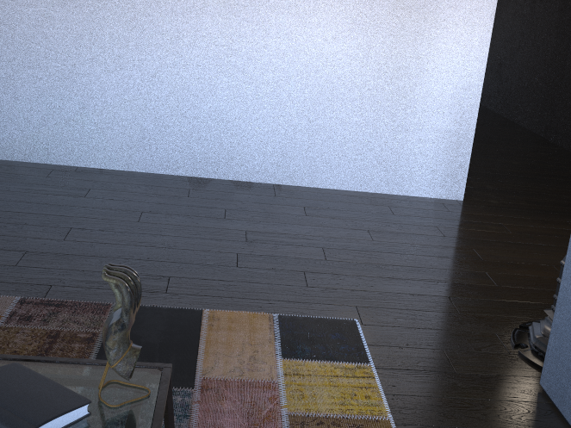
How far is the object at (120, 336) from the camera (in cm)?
121.7
